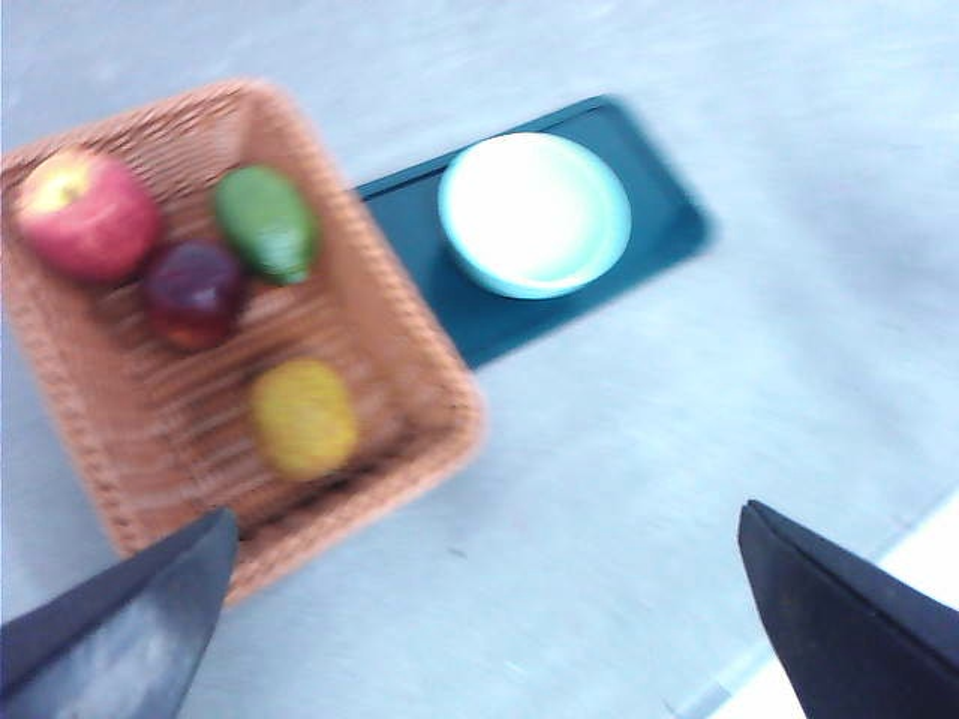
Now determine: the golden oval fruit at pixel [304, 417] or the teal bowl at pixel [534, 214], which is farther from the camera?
I think the teal bowl.
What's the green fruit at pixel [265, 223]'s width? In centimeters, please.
Around 5.2 centimeters, I'd say.
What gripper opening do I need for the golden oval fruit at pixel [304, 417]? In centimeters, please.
Maybe 5.5 centimeters.
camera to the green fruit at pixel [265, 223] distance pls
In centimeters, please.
Somewhere near 40.7 centimeters.
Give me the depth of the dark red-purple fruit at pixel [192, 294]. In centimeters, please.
I'd estimate 37.9 centimeters.
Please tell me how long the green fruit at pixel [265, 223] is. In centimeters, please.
I'd put the green fruit at pixel [265, 223] at 7.8 centimeters.
